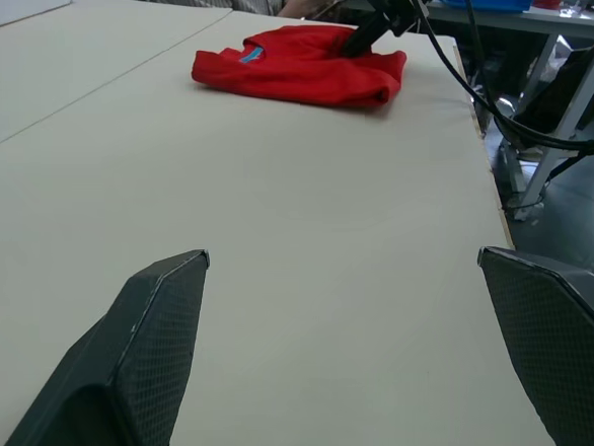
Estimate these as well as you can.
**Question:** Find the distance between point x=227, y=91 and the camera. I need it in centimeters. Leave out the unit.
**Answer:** 44.7

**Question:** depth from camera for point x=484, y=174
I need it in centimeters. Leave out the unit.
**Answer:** 33.4

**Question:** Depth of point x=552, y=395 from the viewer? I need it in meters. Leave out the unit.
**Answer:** 0.071

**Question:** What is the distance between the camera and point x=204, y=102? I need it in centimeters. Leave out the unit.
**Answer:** 42.2

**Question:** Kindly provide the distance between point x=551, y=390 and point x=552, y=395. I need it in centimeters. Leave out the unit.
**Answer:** 0.1

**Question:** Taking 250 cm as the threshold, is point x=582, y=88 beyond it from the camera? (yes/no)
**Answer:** No

